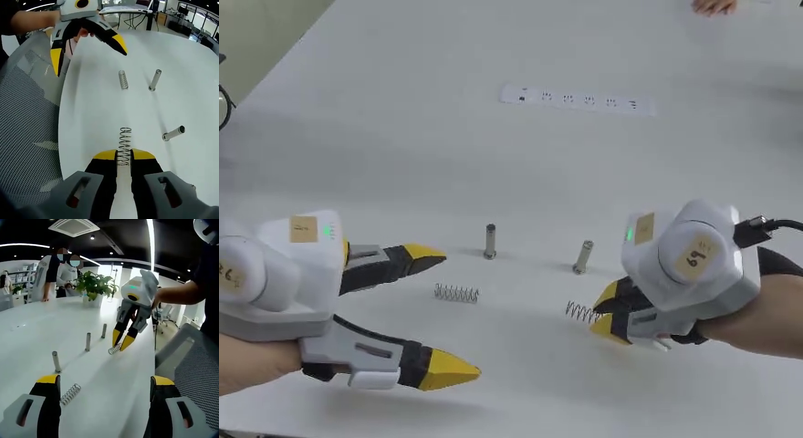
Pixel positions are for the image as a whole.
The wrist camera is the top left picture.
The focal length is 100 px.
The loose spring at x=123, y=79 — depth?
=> 21.8 centimetres
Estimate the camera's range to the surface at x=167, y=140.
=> 15.1 centimetres
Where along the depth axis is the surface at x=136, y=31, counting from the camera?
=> 40.4 centimetres
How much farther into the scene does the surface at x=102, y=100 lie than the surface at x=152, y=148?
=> 5.4 centimetres
